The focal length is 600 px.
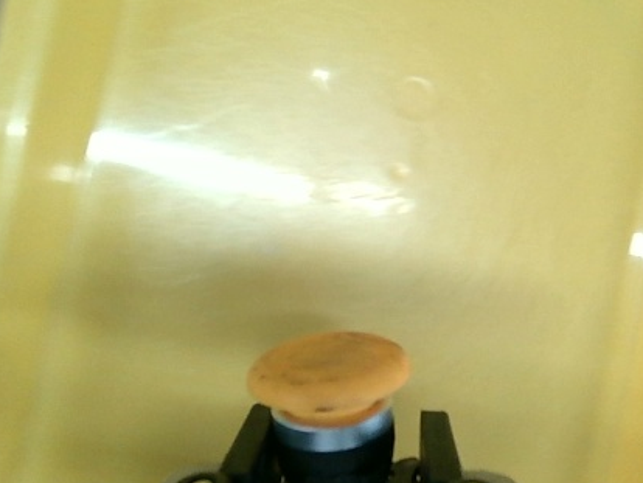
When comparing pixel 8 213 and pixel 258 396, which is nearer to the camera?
pixel 258 396

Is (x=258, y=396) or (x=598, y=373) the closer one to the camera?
(x=258, y=396)

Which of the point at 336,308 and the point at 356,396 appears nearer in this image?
the point at 356,396

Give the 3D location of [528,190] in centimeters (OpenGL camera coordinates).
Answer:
(8.1, 2.0, -22.8)

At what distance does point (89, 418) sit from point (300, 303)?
0.267 feet

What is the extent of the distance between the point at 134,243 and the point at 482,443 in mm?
149

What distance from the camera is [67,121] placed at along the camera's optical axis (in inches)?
8.01

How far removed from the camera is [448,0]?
0.224 m

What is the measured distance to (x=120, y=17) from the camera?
21.5 cm

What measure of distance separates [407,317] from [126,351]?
10.0cm

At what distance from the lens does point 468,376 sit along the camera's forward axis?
22.8 cm

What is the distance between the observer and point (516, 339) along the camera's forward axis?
0.229 metres

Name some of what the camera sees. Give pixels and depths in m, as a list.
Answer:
- yellow button (330,378): 0.149 m

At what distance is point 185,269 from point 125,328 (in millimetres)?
29

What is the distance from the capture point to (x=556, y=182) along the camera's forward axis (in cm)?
22.9

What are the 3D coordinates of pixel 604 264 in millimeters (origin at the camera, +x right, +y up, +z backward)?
(114, -10, -231)

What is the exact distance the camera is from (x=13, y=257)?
19.9 centimetres

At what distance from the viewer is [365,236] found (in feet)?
0.735
